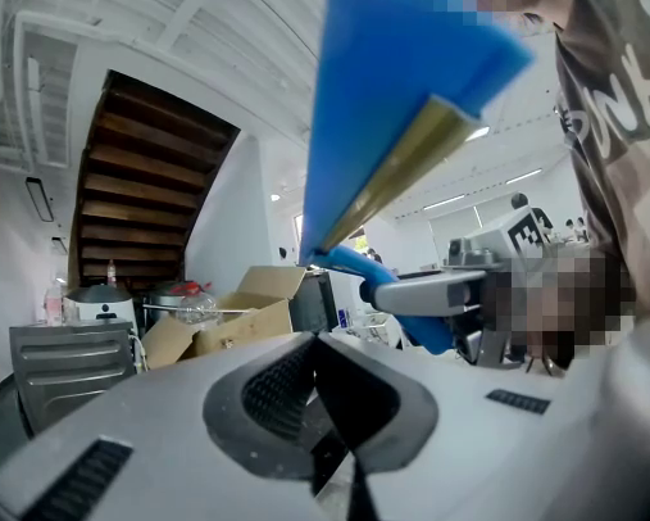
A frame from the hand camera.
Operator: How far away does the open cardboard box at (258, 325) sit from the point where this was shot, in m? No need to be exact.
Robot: The open cardboard box at (258, 325) sits 1.0 m from the camera.
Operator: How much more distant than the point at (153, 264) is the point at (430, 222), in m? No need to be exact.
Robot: Behind the point at (153, 264), at a greater camera distance, sits the point at (430, 222), by 4.2 m.
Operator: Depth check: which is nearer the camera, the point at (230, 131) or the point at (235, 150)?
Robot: Of the point at (230, 131) and the point at (235, 150), the lower depth value goes to the point at (230, 131).
